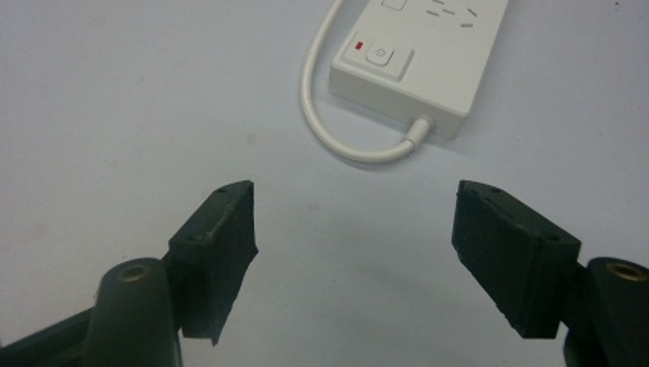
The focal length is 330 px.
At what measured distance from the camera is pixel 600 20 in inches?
10.18

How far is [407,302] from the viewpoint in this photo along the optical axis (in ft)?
0.539

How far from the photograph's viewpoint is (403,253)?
17.5 cm

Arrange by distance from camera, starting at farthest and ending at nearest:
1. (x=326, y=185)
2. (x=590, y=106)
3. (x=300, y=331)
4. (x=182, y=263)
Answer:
(x=590, y=106)
(x=326, y=185)
(x=300, y=331)
(x=182, y=263)

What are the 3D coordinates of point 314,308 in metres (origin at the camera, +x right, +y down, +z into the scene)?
(-0.005, 0.061, 0.162)

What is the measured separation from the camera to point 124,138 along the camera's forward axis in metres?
0.198

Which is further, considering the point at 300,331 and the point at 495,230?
the point at 300,331

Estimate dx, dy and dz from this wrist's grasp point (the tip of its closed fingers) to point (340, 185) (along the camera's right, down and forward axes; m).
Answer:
(0.001, -0.005, 0.077)

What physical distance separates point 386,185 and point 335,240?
0.044 meters

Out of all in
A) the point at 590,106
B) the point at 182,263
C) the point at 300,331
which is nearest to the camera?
the point at 182,263

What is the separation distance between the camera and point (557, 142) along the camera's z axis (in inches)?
8.18

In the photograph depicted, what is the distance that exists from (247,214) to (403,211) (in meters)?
0.113

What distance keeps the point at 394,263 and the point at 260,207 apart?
0.077 m

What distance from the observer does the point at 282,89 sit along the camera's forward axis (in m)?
0.218

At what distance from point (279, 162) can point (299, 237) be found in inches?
1.83

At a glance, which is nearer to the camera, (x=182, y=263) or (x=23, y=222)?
(x=182, y=263)

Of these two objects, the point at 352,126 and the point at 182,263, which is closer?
the point at 182,263

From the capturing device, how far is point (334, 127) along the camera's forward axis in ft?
0.676

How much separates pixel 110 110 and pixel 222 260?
184 mm

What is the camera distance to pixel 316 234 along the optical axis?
0.177 meters

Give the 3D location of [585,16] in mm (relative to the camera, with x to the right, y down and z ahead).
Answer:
(206, -132, 260)

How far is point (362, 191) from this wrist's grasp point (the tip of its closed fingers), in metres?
0.077

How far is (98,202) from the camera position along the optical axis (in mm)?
181

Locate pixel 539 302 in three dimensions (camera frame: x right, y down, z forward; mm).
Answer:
(45, 25, 69)

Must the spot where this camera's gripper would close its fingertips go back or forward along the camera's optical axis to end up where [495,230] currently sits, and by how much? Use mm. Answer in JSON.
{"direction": "back", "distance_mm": 31}

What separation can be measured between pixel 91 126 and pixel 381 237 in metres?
0.186

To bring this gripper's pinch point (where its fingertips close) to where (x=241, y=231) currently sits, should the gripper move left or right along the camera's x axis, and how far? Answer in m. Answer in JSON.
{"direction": "left", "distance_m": 0.030}
